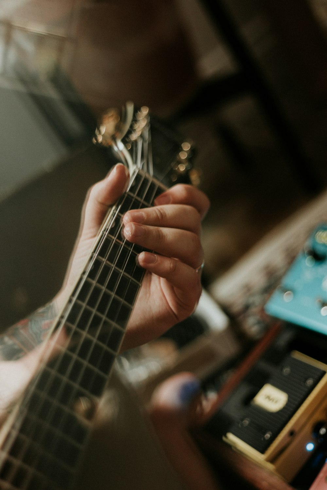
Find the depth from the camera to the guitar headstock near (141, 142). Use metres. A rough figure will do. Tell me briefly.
Somewhere near 0.42 metres.
